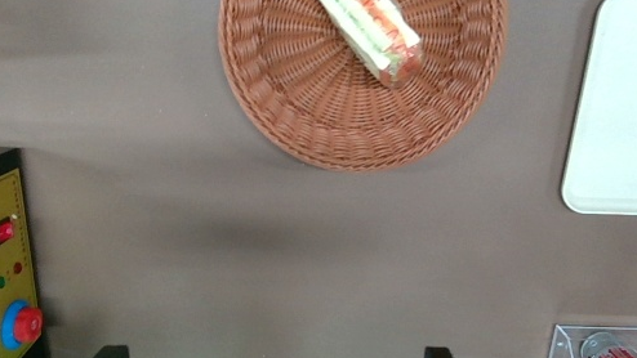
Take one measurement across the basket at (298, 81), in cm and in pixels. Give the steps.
Actual span ≈ 29.0 cm
Edge pixels: (219, 25), (504, 25)
Span in the image = 504 - 219 = 285 px
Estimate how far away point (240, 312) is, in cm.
67.5
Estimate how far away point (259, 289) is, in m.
0.664
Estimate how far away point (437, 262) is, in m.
0.655
